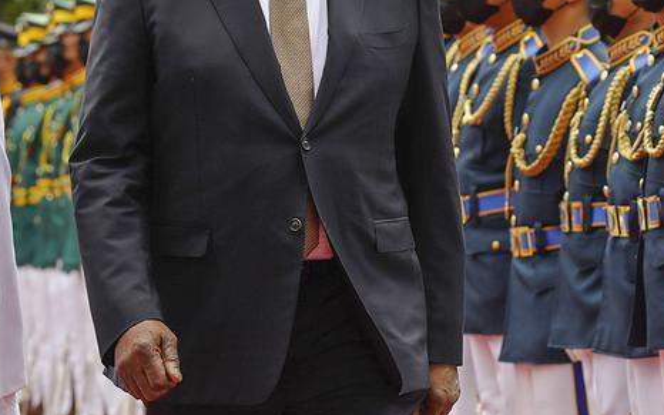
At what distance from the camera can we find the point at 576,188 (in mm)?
11602

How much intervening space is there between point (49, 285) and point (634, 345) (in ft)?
28.8

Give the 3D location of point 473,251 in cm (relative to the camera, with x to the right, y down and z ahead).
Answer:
(47, 15, 1266)

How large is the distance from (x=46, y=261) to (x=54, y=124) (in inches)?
27.4

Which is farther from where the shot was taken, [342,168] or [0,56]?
[0,56]

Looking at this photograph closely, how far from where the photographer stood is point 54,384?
1960cm

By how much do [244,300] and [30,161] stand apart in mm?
13349

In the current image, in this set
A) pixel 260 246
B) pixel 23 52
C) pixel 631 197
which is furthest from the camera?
pixel 23 52

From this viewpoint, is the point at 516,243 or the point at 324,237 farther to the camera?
the point at 516,243

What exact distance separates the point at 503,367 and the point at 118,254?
562 centimetres

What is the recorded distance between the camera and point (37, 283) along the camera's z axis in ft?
65.0

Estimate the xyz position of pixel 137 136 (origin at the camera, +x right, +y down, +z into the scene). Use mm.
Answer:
(-368, -135, 7166)

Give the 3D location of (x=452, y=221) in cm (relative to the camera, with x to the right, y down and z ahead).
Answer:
(23, 3, 738)

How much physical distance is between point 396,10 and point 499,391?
5373 mm

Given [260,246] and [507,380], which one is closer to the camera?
[260,246]

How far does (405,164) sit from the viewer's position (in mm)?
7462

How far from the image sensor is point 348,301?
7.14 metres

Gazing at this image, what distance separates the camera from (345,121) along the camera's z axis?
7.15m

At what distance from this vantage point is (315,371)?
714 centimetres

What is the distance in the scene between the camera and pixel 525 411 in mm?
12081

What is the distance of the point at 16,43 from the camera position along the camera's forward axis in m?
23.2

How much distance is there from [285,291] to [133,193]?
356 millimetres

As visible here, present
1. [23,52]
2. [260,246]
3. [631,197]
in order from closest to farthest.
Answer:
[260,246]
[631,197]
[23,52]
